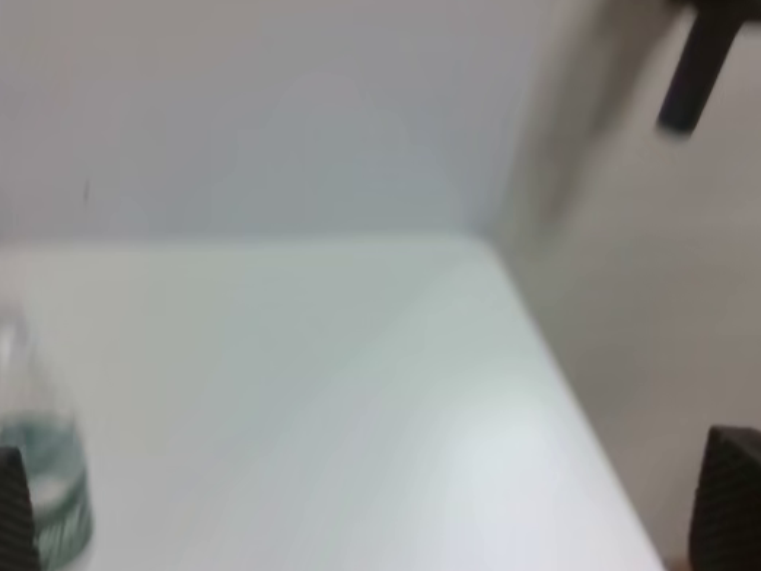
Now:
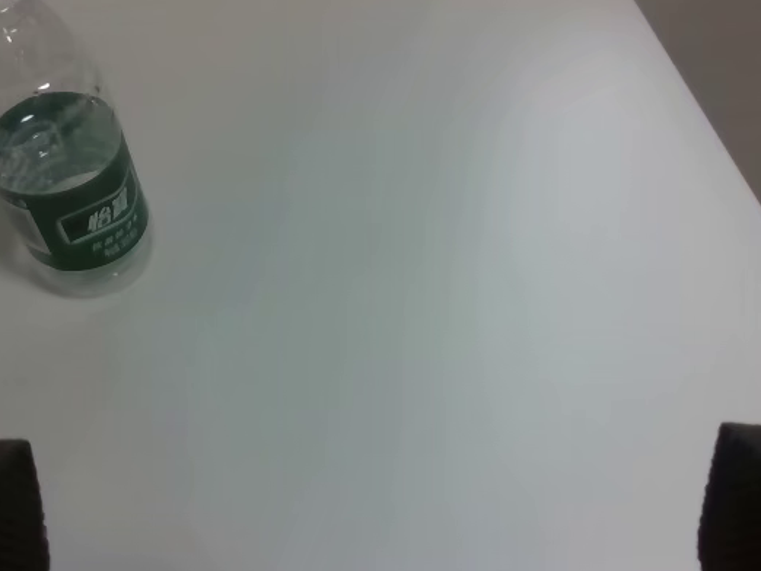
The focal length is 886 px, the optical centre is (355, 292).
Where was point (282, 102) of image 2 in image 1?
[232, 411]
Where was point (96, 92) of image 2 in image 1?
[70, 429]
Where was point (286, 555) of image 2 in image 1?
out of view
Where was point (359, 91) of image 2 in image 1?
[304, 405]
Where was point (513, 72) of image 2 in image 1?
[443, 399]
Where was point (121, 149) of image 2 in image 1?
[82, 473]
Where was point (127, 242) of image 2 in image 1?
[71, 555]
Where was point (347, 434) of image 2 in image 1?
out of view
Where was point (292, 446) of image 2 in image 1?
out of view
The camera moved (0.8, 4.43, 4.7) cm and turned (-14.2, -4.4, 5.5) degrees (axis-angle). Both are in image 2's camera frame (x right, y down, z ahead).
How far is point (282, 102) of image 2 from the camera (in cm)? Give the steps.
Match in image 1: (232, 411)
Lens distortion: small
With the camera's turn undone = (232, 411) rotated by (14.2, 4.4, -5.5) degrees = (303, 198)
Disparity in y = 198 − 102 = 96 px
Pixels from centre = 198 − 292 = -94 px
Depth = (focal length × move down − pixels from centre × move ahead) / disparity = (886 × 4.43 − (-94) × 4.7) / 96 = (3924.98 − (-441.8)) / 96 = 4366.78 / 96 = 45.5 cm
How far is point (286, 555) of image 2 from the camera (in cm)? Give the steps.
Match in image 1: out of view, so can't triangulate
Depth ≈ 30.9 cm
